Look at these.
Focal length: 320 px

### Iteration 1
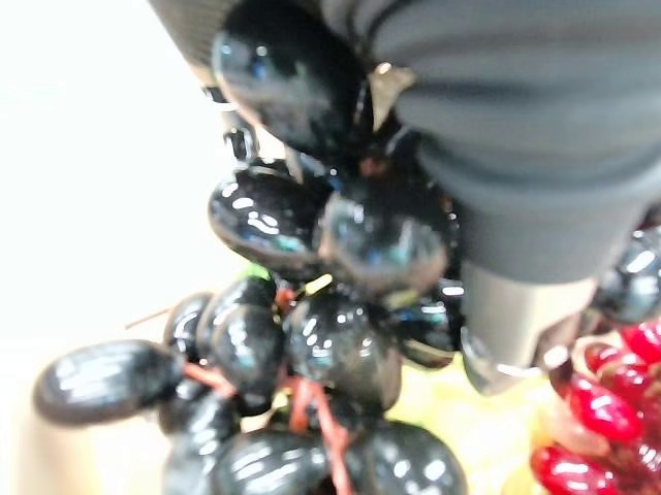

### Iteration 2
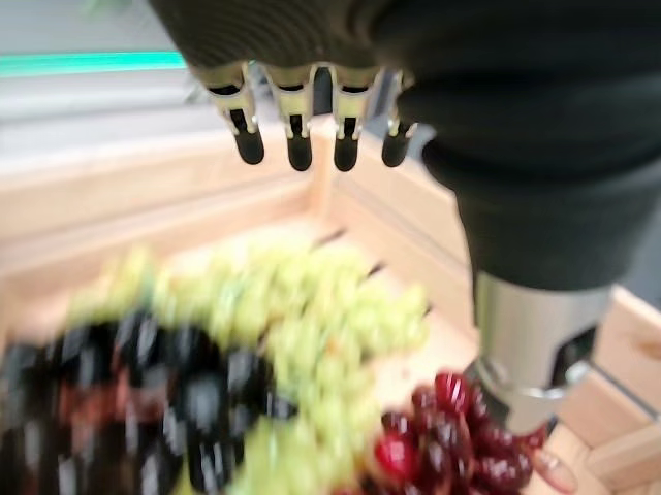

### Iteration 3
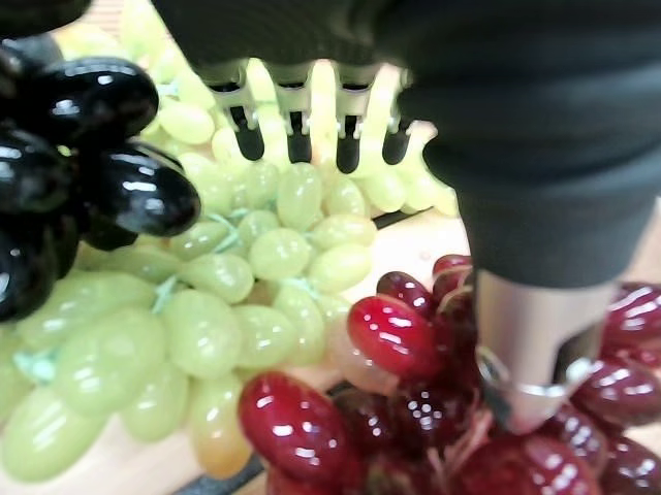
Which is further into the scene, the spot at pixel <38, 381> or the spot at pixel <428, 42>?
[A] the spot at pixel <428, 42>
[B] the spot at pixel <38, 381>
B
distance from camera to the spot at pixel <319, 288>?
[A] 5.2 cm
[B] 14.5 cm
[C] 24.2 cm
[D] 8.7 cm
B
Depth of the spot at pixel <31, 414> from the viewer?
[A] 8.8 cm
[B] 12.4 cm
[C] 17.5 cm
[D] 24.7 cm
A
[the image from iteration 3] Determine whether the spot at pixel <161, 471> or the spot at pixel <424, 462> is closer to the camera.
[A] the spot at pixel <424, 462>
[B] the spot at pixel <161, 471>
A
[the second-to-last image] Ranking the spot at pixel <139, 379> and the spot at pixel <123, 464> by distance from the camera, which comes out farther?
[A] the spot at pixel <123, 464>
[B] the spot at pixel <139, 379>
B
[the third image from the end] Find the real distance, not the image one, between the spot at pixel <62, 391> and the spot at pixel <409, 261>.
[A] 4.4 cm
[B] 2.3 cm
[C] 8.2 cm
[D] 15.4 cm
C
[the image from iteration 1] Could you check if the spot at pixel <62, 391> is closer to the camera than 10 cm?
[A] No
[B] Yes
B
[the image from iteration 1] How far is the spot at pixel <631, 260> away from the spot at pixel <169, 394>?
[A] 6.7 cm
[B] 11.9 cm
B
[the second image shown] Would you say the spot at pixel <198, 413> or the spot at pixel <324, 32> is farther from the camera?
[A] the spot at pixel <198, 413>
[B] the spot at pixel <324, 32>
A
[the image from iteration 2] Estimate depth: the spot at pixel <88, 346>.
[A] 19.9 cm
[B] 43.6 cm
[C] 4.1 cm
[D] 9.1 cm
A
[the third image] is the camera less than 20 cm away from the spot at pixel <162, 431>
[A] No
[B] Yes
B
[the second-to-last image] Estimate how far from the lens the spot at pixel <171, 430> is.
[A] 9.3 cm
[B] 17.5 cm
B
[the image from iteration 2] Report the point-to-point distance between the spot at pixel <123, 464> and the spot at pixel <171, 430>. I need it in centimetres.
2.4 cm
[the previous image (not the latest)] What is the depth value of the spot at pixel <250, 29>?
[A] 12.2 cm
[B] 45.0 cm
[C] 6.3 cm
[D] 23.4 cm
C
